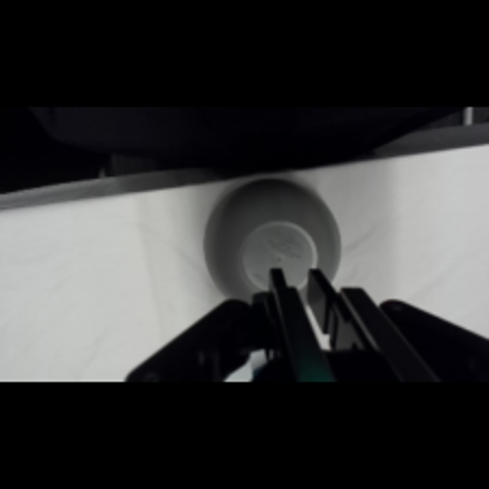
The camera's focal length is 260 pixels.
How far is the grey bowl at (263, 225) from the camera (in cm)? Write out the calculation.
Real size: about 15.2 cm
Edges: (206, 250), (335, 224)
Size in pixels = sqrt((335 - 206)^2 + (250 - 224)^2) = 132 px
Distance from the camera = focal length * real size / size in pixels = 260 * 15.2 / 132 = 29.9 cm
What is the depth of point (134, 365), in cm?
36.3
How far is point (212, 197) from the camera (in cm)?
32.6
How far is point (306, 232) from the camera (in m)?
0.284
